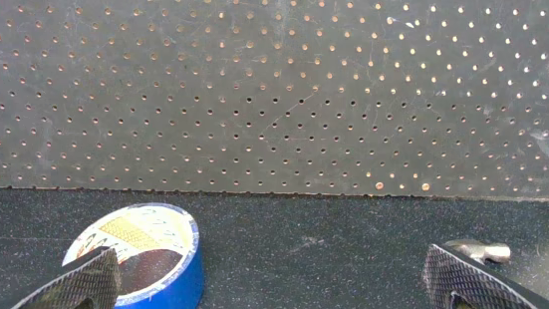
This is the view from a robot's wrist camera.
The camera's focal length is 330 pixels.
The distance from the camera to the spot at pixel x=137, y=195 is 35.0cm.
From where the picture was taken, the spot at pixel x=472, y=136 is about 33.4cm away.
Looking through the camera, the spot at pixel x=508, y=55 is about 30.6cm away.
Taking depth into account, the spot at pixel x=472, y=136 and the spot at pixel x=340, y=220 are 16.2cm apart.
Seen from the camera, the spot at pixel x=414, y=223 lies at a depth of 32.7cm.
As far as I can tell, the spot at pixel x=336, y=256 is 28.8cm from the camera.
